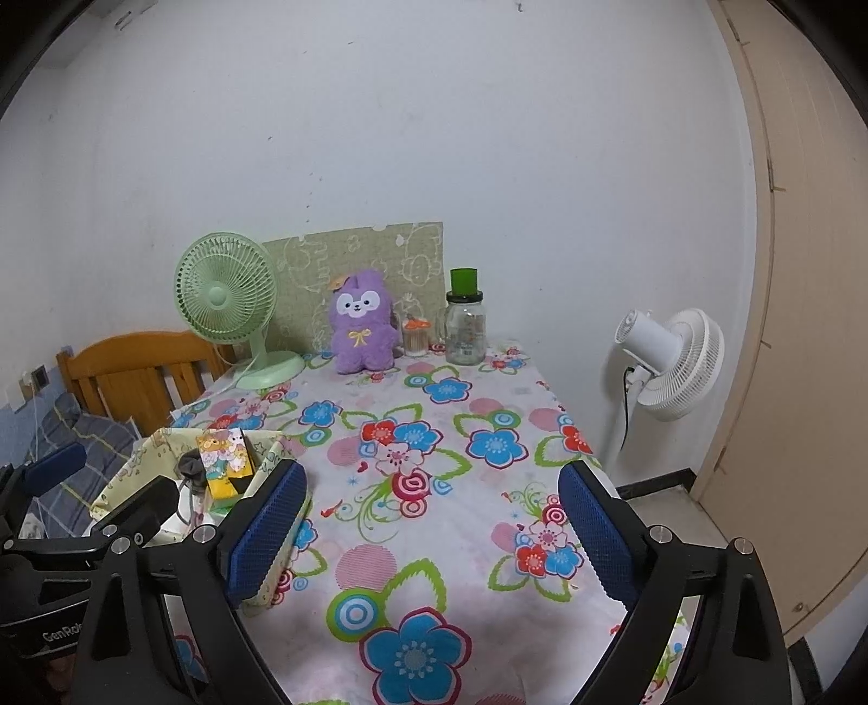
**Question:** In the camera view, does sliding the purple plush toy at <359, 314> away from the white fan at <679, 356> mean moving it right or left?
[A] right
[B] left
**Answer:** [B] left

**Question:** Measuring how far the purple plush toy at <359, 314> is from the white fan at <679, 356>, with the tape's end hooked on the white fan at <679, 356>, which way does the tape run across the photo: left or right?
[A] left
[B] right
**Answer:** [A] left

